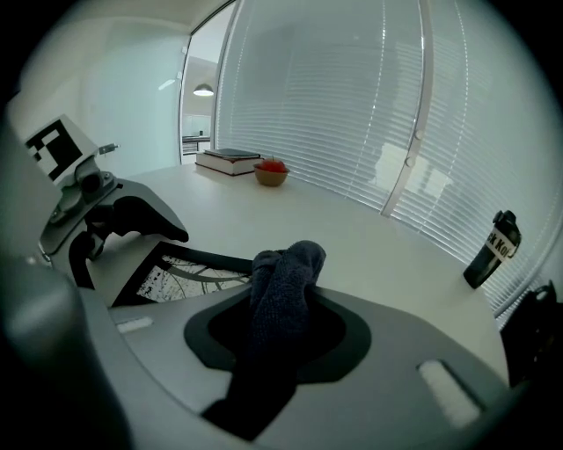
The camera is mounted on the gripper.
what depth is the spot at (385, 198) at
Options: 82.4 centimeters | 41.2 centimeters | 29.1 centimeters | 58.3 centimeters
41.2 centimeters
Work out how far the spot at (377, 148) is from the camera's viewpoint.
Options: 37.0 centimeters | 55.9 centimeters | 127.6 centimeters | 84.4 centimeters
37.0 centimeters
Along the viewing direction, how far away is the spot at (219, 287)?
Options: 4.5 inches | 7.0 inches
4.5 inches
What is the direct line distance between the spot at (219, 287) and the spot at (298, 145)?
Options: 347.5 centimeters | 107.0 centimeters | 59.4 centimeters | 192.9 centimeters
59.4 centimeters
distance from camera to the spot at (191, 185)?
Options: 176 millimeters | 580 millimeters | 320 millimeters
320 millimeters
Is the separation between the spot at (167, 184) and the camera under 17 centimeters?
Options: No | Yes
No
